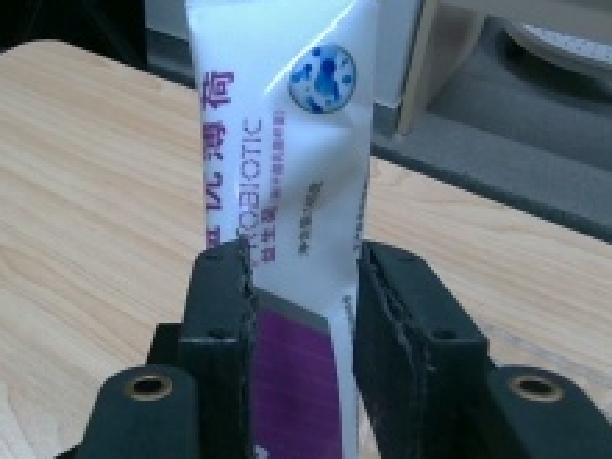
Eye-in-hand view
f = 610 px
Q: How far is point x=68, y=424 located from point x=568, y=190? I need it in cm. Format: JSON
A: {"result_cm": 131.8}
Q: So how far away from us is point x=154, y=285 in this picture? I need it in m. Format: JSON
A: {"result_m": 0.285}
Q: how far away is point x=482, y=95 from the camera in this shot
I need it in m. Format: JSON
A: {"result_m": 1.628}
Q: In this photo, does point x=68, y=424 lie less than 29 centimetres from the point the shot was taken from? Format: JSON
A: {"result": true}
